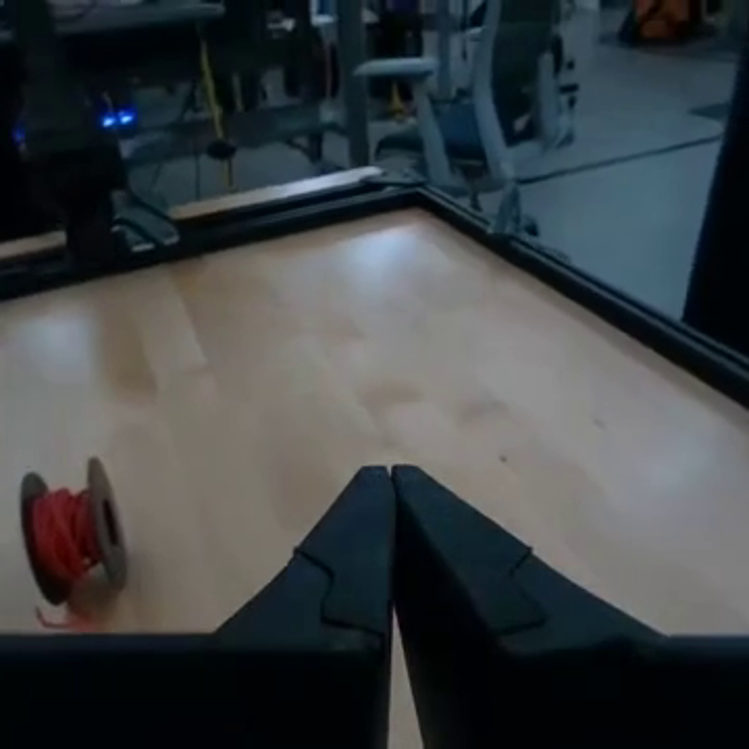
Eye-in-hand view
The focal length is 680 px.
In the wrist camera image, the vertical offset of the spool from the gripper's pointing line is 14.1cm down.
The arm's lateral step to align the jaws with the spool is 12.1cm to the left.
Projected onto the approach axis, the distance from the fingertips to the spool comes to 19.4cm.
